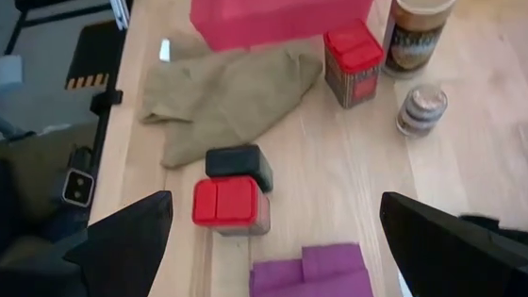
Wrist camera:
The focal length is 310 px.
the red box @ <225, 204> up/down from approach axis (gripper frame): down: 9.7 cm
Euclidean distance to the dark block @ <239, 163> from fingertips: 20.1 cm
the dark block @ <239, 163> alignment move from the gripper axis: left: 2.0 cm, then down: 6.5 cm
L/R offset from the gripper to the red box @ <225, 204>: left: 3.3 cm
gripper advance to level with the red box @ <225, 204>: 16.3 cm
